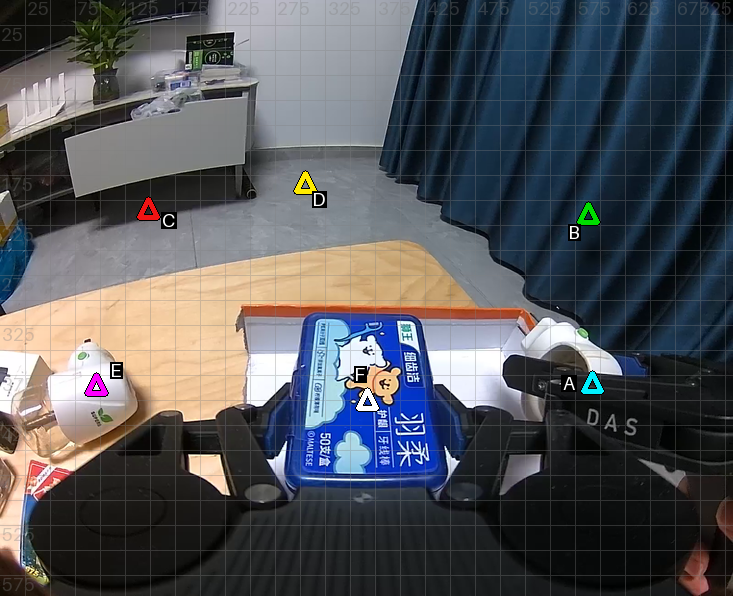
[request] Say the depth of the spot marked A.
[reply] 10.1 centimetres
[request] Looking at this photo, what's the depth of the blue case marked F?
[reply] 12.8 centimetres
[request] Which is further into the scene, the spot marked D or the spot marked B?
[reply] the spot marked D
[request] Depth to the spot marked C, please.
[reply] 104.1 centimetres
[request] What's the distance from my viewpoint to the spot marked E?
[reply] 15.4 centimetres
